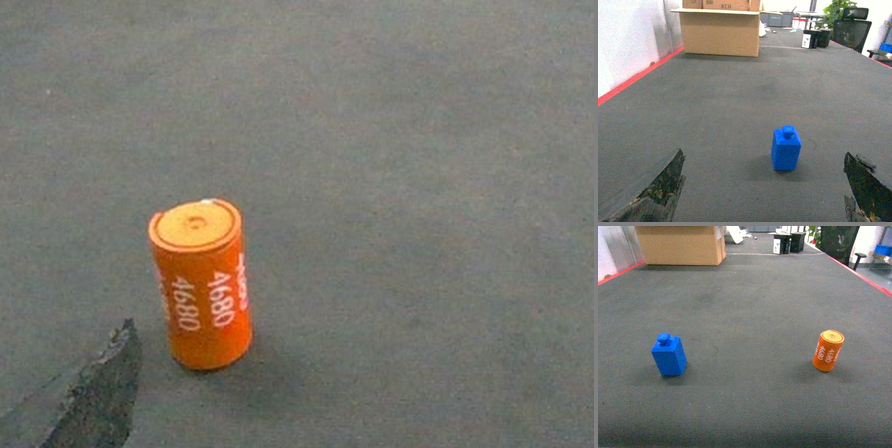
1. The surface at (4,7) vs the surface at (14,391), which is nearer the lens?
The surface at (14,391)
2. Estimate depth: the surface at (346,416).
37.9 cm
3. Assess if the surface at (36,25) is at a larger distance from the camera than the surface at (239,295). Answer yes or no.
Yes
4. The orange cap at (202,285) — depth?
37.3 cm
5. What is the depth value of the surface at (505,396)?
38.5 cm
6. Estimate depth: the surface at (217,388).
39.6 cm
